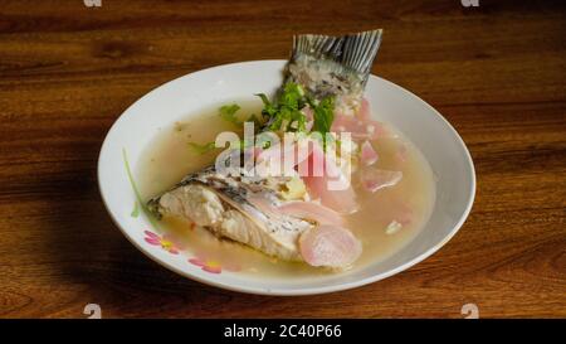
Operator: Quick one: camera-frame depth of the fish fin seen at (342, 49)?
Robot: around 69.1 cm
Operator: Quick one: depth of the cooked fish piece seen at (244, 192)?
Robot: around 57.0 cm
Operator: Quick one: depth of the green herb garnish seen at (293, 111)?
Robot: around 63.8 cm
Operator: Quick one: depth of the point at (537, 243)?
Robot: around 59.3 cm
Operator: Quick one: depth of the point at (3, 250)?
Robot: around 58.0 cm
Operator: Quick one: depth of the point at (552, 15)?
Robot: around 82.3 cm
